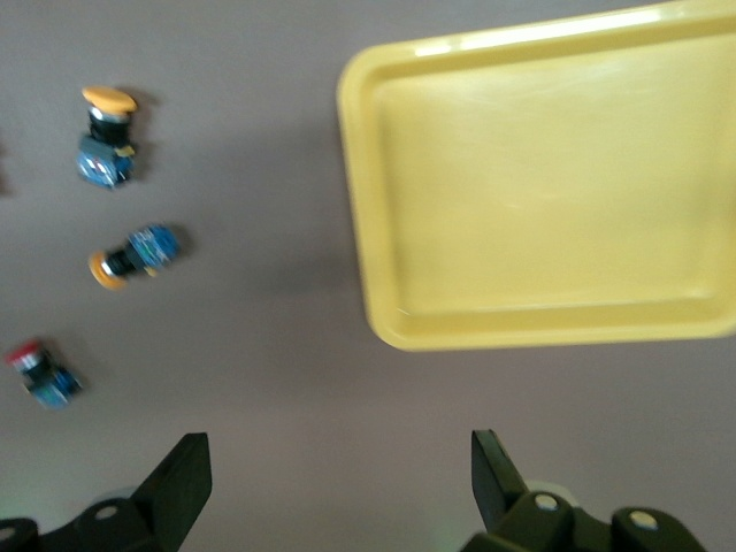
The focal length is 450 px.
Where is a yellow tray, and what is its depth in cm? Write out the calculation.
Position in the image: (543, 169)
Edges: (535, 24), (550, 342)
Span in the image = √((550 − 535)² + (342 − 24)²) = 318 px
Real span ≈ 25.9 cm
Distance from the camera = focal length × real span ÷ span in the image = 450 × 25.9 ÷ 318 = 36.7 cm
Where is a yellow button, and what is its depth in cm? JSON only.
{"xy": [113, 102], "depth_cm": 37.1}
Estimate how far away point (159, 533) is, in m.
0.114
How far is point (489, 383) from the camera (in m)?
0.464
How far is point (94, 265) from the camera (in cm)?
43.6
